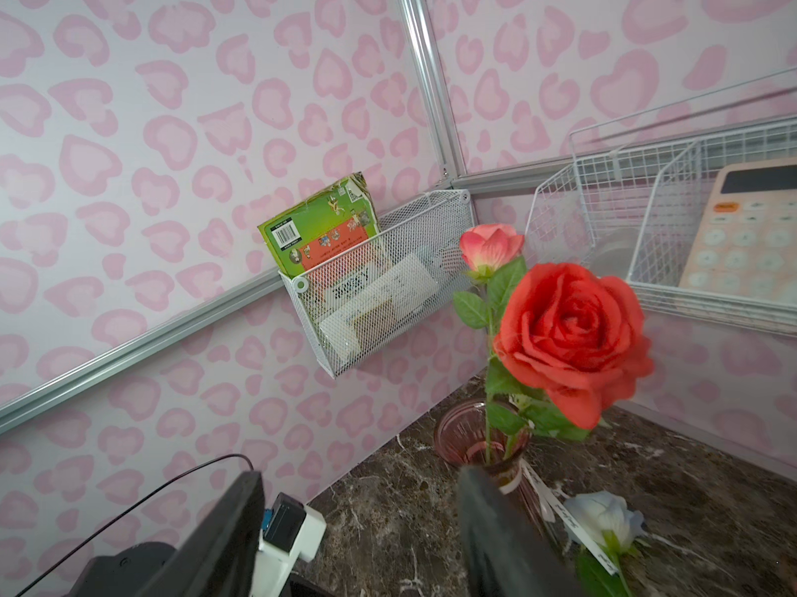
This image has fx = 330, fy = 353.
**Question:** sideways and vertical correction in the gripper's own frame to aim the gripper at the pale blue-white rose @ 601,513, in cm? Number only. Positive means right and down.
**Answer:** (28.3, 28.9)

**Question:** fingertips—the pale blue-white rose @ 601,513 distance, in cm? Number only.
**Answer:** 44.4

